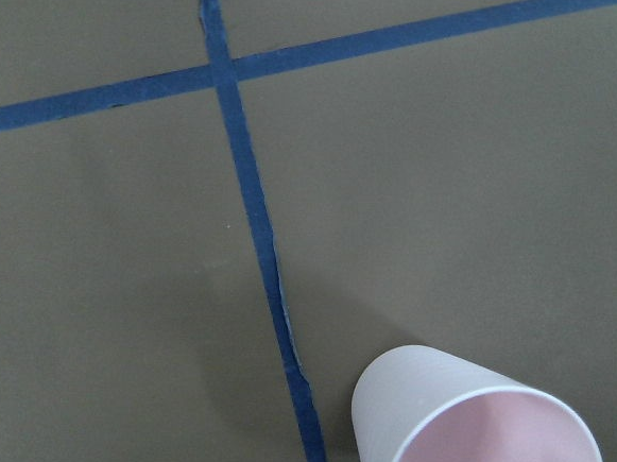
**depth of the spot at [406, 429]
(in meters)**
Somewhere near 0.160m.

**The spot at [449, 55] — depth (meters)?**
It's roughly 0.233m from the lens.

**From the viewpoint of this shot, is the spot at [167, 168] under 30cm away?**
yep

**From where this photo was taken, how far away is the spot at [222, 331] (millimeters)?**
Looks like 224mm.

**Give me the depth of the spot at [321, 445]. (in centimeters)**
That's 23.3cm.

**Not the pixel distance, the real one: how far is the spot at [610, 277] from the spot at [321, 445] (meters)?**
0.168m

